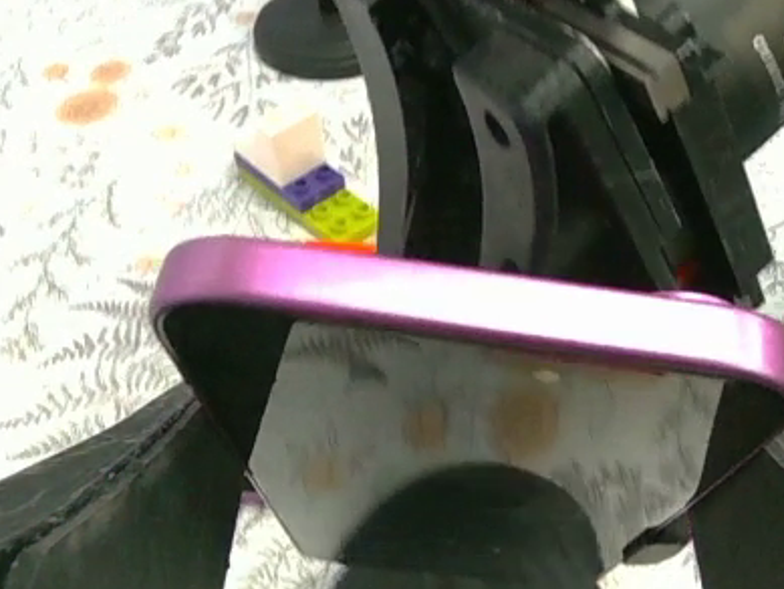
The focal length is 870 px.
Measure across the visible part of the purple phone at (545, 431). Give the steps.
True span ≈ 6.7 cm
Edges: (191, 386), (747, 458)
Apparent span = √((747 − 191)² + (458 − 386)²) = 561 px
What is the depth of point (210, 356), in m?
0.094
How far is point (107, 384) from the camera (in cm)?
41.3
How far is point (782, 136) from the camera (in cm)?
54.2
